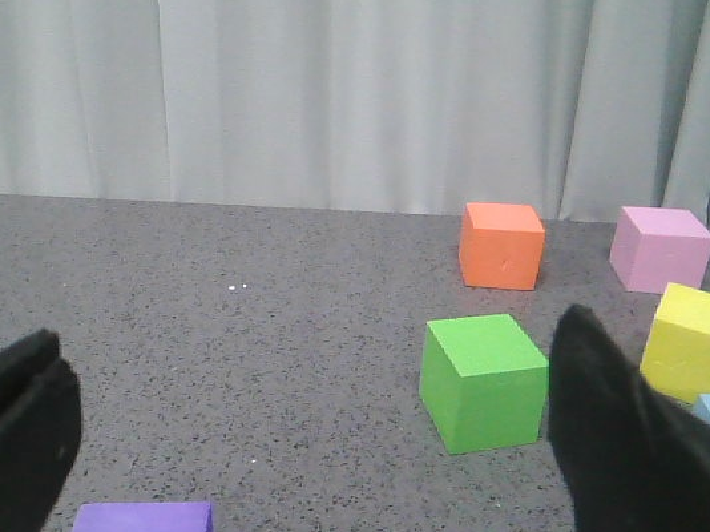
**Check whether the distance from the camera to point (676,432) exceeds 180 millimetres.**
nope

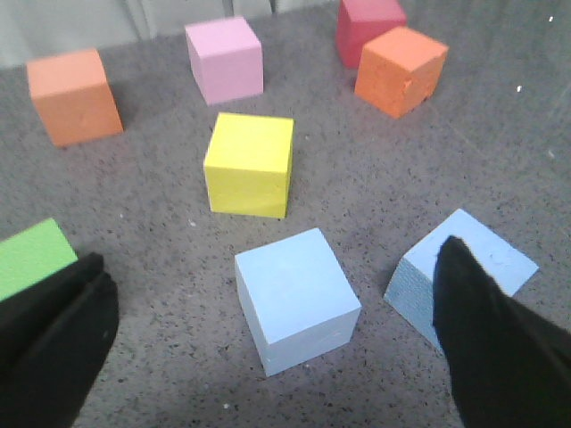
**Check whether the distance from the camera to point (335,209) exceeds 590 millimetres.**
nope

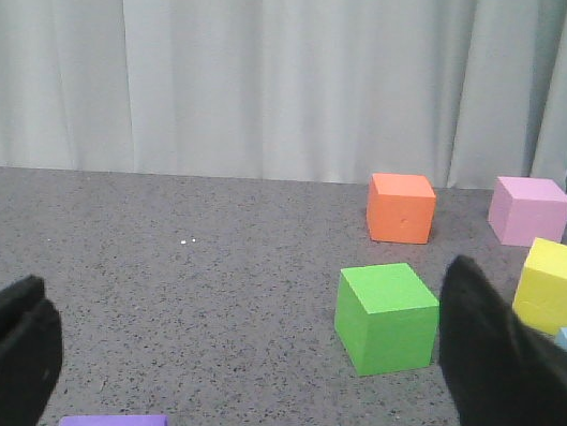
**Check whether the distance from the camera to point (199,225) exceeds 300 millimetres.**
yep

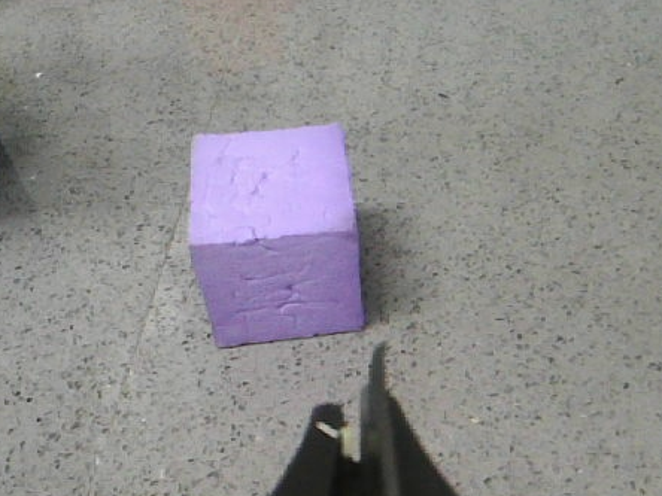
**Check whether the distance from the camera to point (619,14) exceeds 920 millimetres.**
nope

